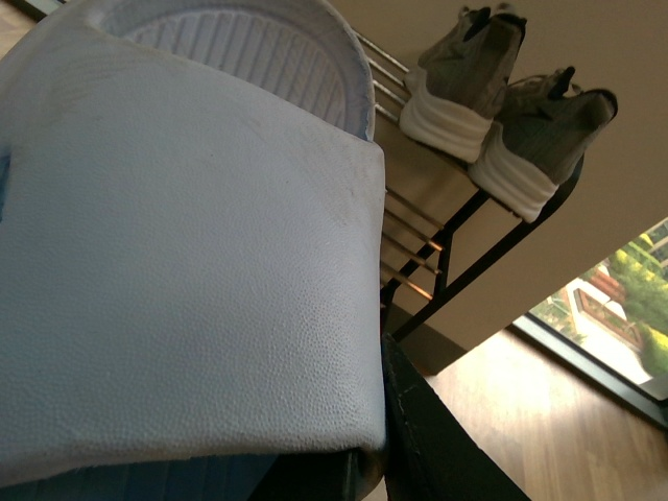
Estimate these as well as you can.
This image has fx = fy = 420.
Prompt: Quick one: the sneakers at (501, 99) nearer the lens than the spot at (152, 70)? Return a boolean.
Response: false

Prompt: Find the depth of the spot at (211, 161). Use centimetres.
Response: 7.2cm

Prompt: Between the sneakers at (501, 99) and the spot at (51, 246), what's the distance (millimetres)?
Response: 380mm

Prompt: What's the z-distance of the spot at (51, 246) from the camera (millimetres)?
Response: 62mm

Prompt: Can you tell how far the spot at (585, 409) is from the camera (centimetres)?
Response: 121.5cm

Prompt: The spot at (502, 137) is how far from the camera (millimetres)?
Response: 367mm

